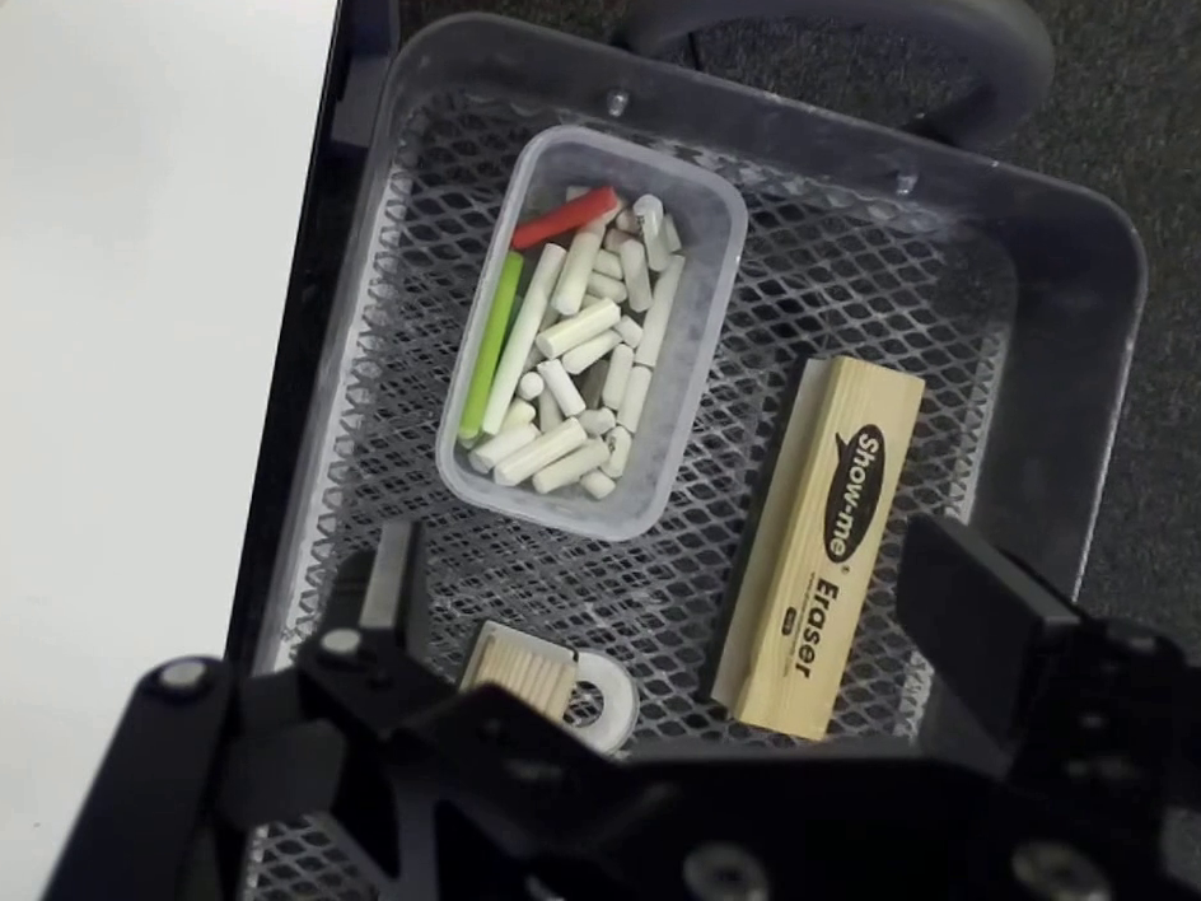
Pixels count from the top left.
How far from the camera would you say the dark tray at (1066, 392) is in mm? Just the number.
350
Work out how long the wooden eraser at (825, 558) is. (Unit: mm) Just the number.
151
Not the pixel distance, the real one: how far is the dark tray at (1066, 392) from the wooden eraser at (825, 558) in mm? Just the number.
119
